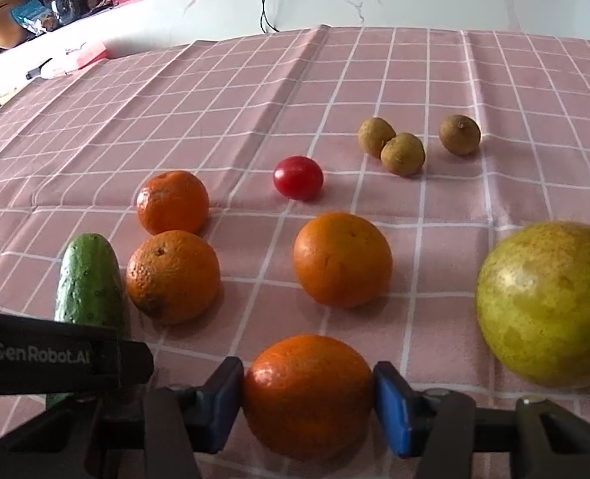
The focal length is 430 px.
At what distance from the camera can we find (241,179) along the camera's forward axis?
0.294m

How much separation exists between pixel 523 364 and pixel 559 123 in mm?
235

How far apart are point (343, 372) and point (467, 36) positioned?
17.46 inches

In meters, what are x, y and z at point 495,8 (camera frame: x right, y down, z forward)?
(0.719, -0.860, 1.340)

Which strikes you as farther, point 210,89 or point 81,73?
point 81,73

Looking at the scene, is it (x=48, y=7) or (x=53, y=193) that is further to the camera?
(x=48, y=7)

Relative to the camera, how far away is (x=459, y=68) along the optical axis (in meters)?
0.373

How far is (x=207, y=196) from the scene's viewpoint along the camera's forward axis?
0.261 metres

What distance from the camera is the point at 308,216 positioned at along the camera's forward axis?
0.841 feet

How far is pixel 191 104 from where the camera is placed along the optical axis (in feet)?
1.341

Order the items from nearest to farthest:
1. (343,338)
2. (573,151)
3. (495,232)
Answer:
(343,338), (495,232), (573,151)

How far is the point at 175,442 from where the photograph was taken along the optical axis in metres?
0.071

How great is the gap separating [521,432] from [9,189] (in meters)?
0.454

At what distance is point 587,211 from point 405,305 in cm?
13.2

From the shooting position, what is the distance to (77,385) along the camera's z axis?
107mm

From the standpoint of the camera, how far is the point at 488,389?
0.532 feet

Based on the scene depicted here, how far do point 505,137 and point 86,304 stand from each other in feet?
0.918

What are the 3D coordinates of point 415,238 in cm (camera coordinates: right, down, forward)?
(6.4, -0.1, 22.9)

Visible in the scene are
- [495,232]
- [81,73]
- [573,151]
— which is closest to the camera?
[495,232]

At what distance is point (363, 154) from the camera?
0.293 metres

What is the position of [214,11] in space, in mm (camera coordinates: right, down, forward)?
(-328, -923, 1596)

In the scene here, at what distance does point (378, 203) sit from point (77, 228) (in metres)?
0.212

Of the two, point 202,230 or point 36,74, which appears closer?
point 202,230
